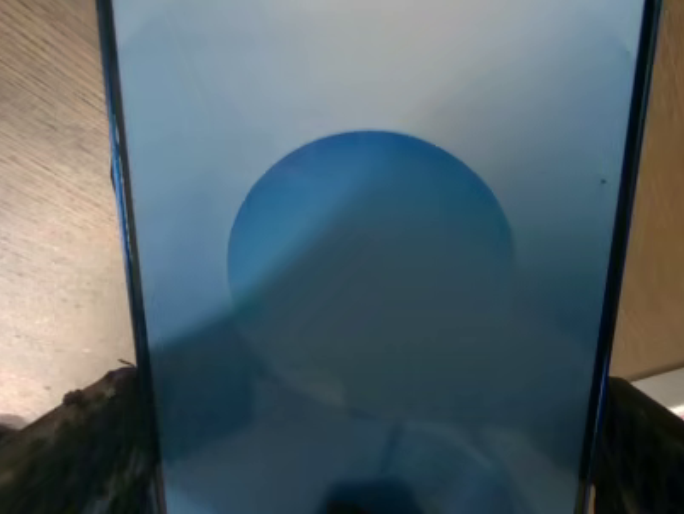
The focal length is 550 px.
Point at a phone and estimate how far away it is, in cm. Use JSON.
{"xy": [378, 70], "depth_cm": 7.1}
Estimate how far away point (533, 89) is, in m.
0.07
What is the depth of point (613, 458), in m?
0.09
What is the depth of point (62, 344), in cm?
27.5
